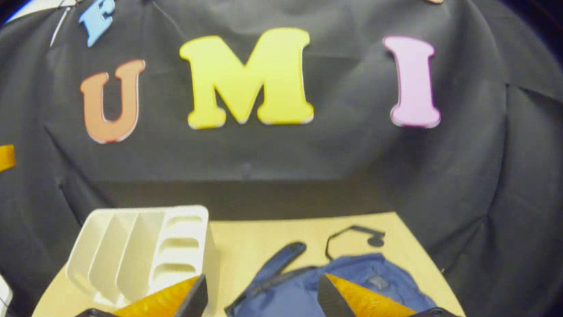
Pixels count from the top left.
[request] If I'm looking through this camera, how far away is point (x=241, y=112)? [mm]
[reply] 601 mm
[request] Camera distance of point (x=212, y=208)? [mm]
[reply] 698 mm
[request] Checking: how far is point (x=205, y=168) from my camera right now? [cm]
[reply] 65 cm
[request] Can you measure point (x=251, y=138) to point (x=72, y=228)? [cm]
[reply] 80 cm
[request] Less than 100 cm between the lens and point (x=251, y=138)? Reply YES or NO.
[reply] YES
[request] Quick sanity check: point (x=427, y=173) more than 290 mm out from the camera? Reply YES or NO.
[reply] YES
